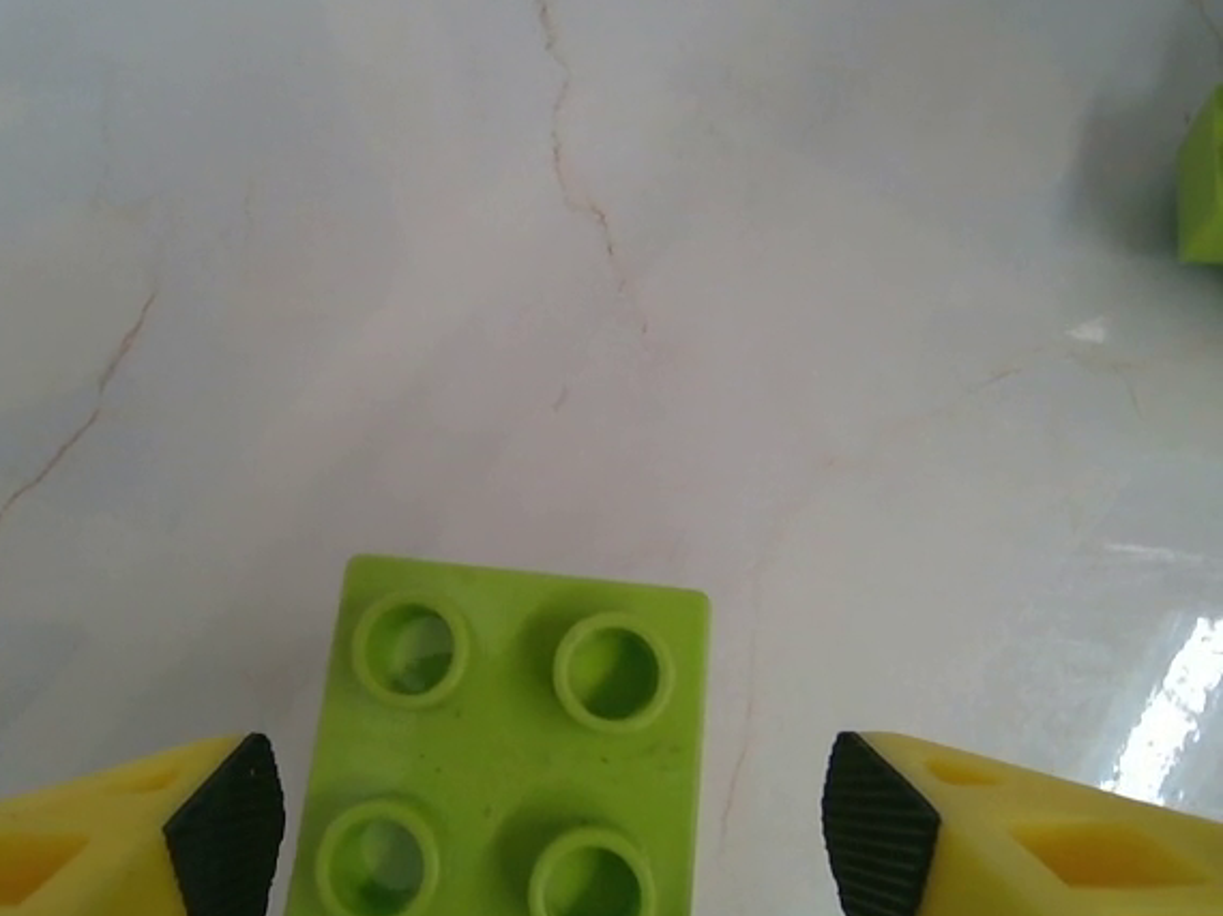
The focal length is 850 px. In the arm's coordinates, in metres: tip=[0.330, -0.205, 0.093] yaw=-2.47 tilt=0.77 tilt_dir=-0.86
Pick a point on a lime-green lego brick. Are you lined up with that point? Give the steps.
Lime-green lego brick: at (505, 743)
Where the gripper would land if it went straight down: (551, 776)
Error right in the image ≈ -0.002 m
Error up in the image ≈ 0.004 m
Image right, in the arm's axes = (cos(yaw), sin(yaw)) = (cos(-2.47), sin(-2.47)) = (-0.783, -0.622)
Image up, in the arm's axes = (-sin(yaw), cos(yaw)) = (0.622, -0.783)
Move = error right · image right + error up · image up = -0.002 · (-0.783, -0.622) + 0.004 · (0.622, -0.783) = (0.004, -0.002) m
Target = tip + move = (0.330, -0.205) + (0.004, -0.002) = (0.334, -0.207) m
Distance to move = √(0.004² + (-0.002)²) = 0.004 m
Lined up (within 0.02 m)? 0.004 < 0.02, so yes
